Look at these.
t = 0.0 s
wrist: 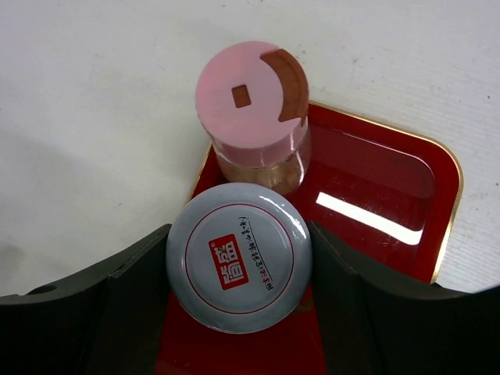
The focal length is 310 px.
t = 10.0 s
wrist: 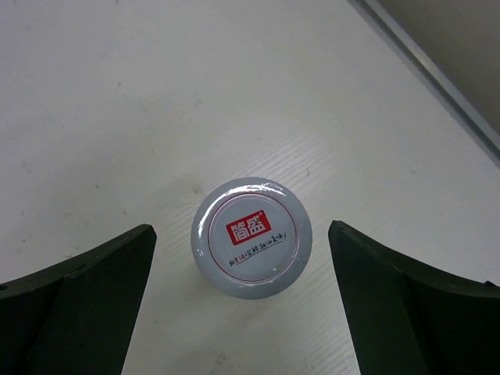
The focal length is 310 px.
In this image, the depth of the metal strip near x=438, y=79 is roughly 11.3 inches.
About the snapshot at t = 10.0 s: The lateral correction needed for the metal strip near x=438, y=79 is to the right.
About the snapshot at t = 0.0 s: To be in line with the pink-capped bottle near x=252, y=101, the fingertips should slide 0.2 inches to the right.
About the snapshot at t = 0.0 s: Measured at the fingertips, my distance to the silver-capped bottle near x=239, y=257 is 1.2 inches.
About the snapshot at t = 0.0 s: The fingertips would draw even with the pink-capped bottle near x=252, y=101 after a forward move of 0.9 inches.
